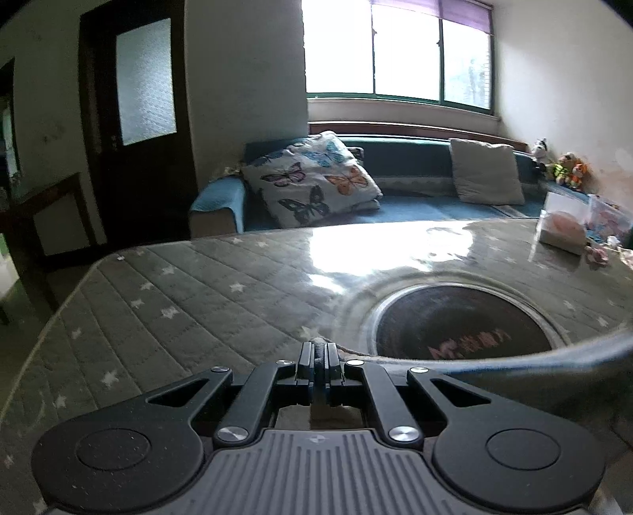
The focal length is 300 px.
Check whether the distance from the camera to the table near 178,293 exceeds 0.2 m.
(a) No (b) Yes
(b) Yes

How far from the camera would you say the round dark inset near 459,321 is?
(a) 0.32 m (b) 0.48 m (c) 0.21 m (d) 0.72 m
(a) 0.32 m

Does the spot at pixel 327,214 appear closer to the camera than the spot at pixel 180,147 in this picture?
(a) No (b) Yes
(b) Yes

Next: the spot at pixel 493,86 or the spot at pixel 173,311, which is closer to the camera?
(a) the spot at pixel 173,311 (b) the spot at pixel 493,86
(a) the spot at pixel 173,311

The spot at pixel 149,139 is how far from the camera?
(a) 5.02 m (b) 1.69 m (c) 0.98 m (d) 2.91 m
(b) 1.69 m

